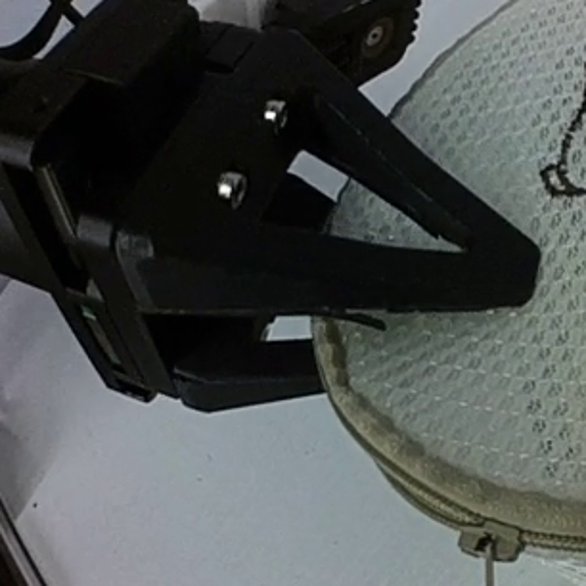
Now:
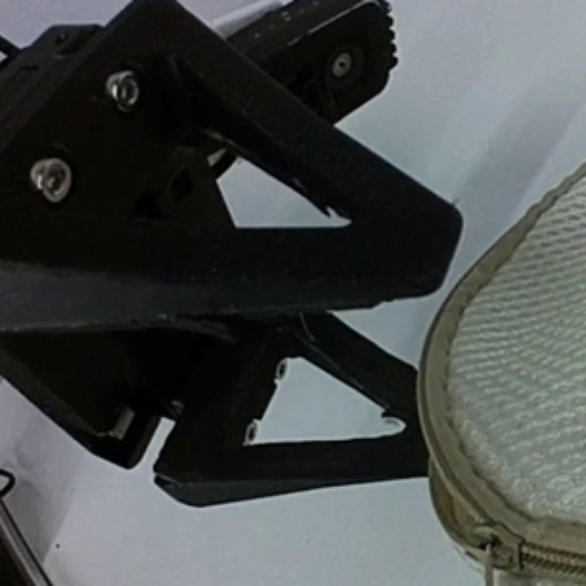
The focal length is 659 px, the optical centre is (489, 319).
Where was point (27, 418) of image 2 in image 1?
[16, 354]
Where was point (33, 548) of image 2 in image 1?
[7, 504]
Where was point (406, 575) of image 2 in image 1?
out of view
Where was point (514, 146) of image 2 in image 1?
out of view
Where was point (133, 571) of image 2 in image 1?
[120, 546]
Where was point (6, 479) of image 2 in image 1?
out of view
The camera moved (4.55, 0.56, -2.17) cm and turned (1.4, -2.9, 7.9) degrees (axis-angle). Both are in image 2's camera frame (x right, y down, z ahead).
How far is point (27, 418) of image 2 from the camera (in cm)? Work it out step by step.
Match in image 1: (16, 354)
Lens distortion: too large to triangulate
Estimated depth ≈ 42.3 cm
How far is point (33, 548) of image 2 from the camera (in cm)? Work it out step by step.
Match in image 1: (7, 504)
Lens distortion: too large to triangulate
Estimated depth ≈ 36.0 cm
